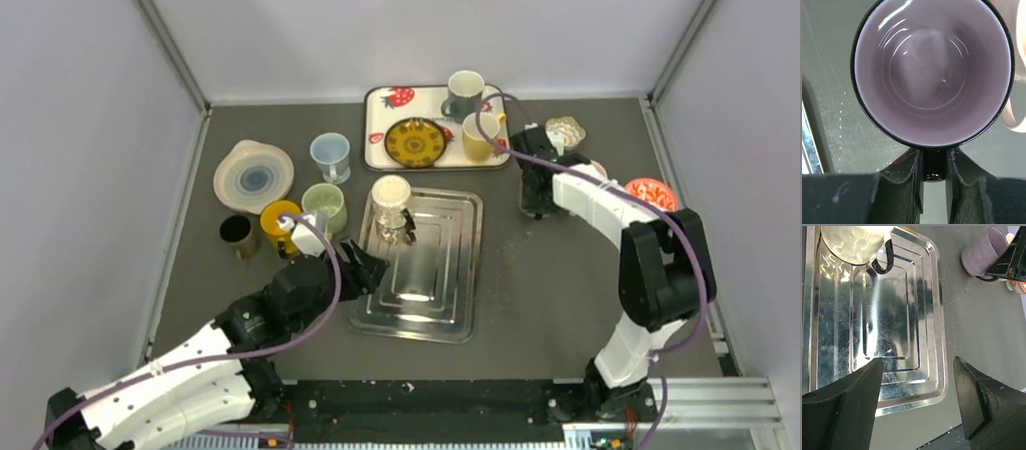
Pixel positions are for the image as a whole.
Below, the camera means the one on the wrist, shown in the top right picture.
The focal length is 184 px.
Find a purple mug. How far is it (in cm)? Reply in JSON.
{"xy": [932, 69], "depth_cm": 13.9}
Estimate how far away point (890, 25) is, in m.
0.106
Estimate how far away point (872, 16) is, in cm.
9.0
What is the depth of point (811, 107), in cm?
17.9
